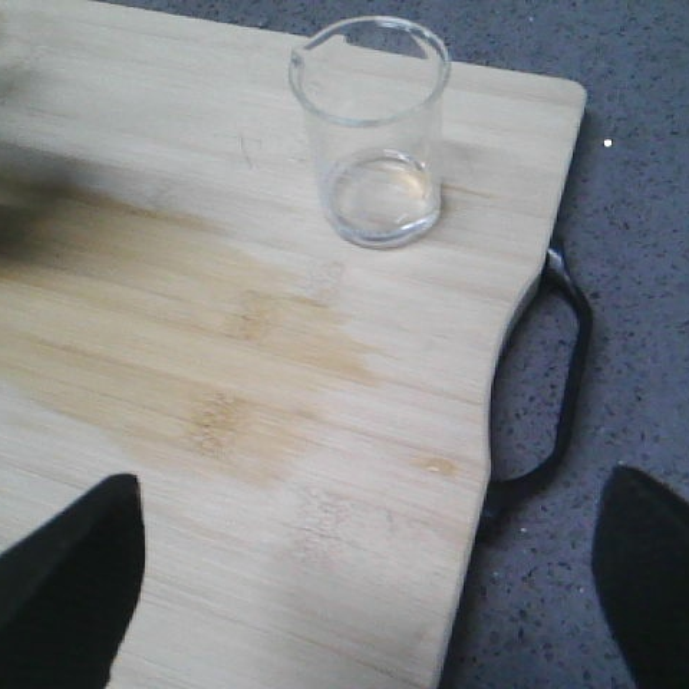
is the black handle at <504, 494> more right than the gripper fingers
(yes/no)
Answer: Yes
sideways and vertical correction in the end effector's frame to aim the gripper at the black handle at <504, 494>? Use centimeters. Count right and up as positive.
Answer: 3.6, -4.5
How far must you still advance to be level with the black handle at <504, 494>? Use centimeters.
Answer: 7.4
